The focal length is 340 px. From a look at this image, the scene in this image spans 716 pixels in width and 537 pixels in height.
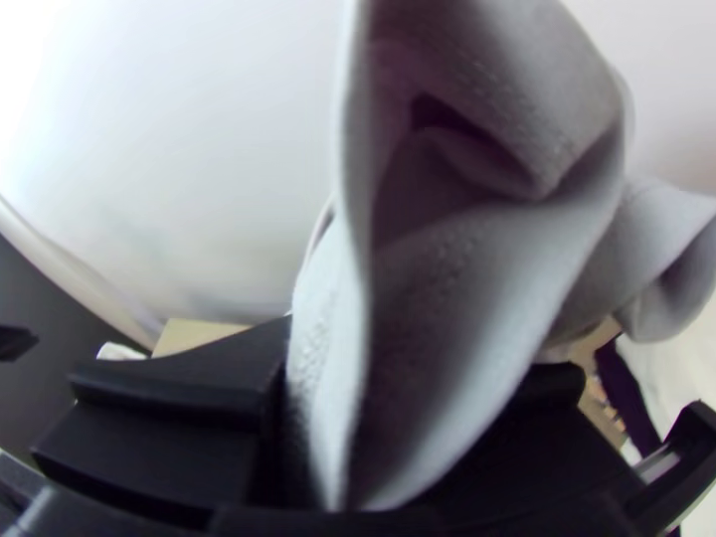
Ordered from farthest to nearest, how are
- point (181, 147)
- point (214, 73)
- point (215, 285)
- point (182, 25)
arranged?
point (215, 285)
point (181, 147)
point (214, 73)
point (182, 25)

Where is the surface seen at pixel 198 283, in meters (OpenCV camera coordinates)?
(-0.372, 0.043, 0.742)

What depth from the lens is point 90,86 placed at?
12.07 inches

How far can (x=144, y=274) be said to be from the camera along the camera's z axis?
2.562ft

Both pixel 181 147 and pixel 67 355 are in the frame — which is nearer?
pixel 181 147

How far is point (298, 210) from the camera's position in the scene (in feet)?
1.517

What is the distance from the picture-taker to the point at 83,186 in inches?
19.83

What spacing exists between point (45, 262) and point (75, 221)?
62.4cm

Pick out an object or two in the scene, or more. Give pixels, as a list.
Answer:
- t-shirt [468,287]

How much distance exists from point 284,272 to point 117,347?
0.763 metres

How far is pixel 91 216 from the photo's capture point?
1.944 feet

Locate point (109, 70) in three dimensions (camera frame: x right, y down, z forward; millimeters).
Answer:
(-308, -240, 287)

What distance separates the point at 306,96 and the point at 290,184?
136mm

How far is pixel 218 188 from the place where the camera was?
0.454m

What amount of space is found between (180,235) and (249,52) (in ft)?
1.375

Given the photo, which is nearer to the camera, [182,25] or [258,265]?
[182,25]

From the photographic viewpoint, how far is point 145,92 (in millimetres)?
319

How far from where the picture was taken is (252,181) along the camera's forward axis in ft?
1.412
